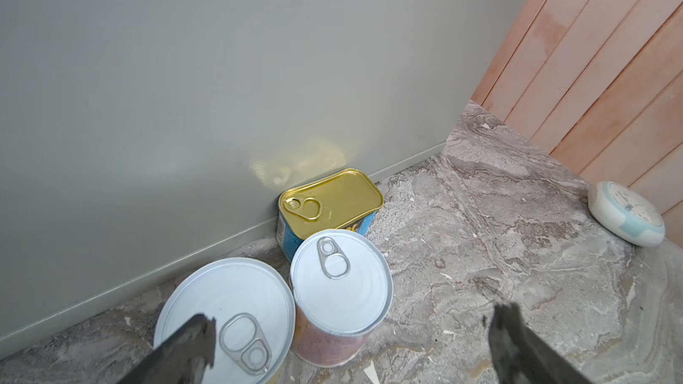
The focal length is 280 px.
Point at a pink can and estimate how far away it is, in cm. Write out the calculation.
Position in the image: (340, 287)
Edge pixels: (294, 300), (392, 295)
Size in pixels = sqrt((392 - 294)**2 + (300 - 295)**2) = 98 px
Actual size ~ 7.0 cm
Depth = focal length * actual size / size in pixels = 280 * 7.0 / 98 = 20.0 cm
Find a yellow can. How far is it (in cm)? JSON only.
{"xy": [224, 323], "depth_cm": 16.5}
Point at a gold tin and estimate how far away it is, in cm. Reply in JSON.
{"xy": [329, 199], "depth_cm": 26.7}
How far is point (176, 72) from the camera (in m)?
0.138
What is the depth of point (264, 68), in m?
0.167
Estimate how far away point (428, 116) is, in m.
0.354
